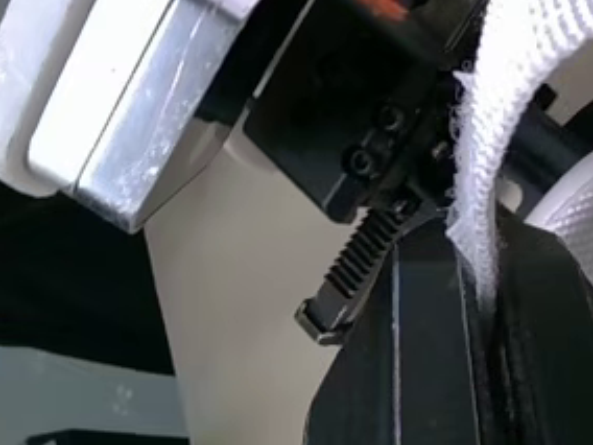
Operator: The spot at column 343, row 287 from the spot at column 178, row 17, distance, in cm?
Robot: 9.4 cm or so.
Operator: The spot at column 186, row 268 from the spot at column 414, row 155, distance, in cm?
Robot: 18.1 cm or so.
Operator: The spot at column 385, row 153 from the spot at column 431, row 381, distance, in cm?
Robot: 8.2 cm or so.
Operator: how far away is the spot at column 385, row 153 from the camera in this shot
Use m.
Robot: I'd estimate 0.143 m.
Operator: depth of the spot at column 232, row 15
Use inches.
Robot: Maybe 4.0 in.
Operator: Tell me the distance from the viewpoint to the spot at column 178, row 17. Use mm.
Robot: The depth is 102 mm.
